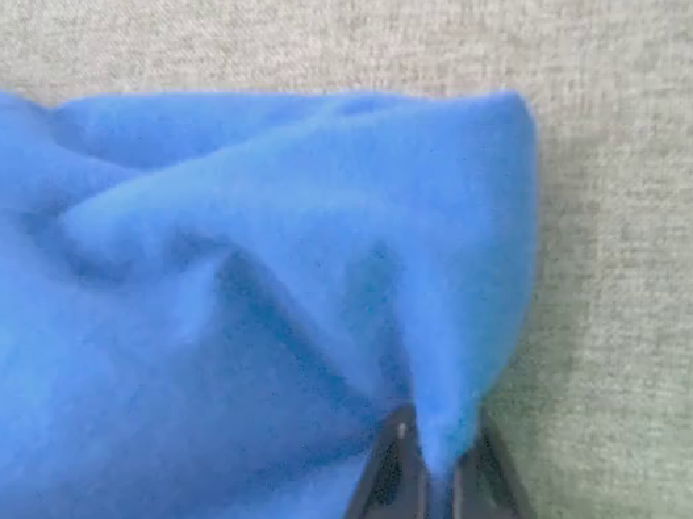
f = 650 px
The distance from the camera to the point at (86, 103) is 5.3 inches.
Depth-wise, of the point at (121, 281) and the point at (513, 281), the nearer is the point at (513, 281).
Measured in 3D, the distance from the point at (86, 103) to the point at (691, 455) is 4.7 inches.
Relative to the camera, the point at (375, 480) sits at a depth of 3.2 inches.
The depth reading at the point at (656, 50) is 3.8 inches.
